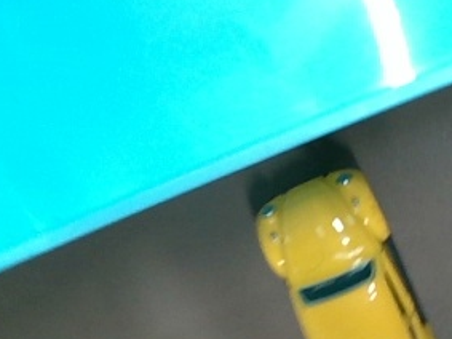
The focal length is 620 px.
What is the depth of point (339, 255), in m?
0.229
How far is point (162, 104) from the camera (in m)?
0.252
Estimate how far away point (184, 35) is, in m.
0.246
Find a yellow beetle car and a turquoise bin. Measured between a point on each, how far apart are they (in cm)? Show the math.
Yellow beetle car: at (321, 232), depth ≈ 23.0 cm
Turquoise bin: at (51, 40), depth ≈ 25.2 cm
Difference across the image ≈ 13.5 cm
Depth difference = 25.2 − 23.0 = 2.2 cm
Straight-line distance = √(difference across the image² + depth difference²) = √(13.5² + 2.2²) = 13.7 cm
